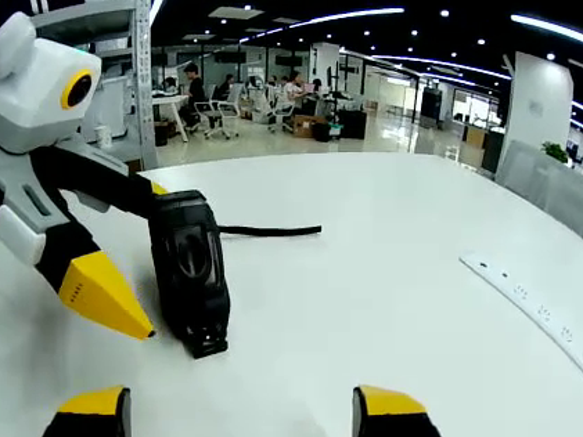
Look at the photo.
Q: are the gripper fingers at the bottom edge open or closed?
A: open, with a wide gap
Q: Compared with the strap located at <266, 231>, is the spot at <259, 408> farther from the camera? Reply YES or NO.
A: NO.
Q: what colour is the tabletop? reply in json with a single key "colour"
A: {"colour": "white"}
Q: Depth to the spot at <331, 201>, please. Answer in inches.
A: 16.9 inches.
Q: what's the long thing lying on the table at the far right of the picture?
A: a power strip
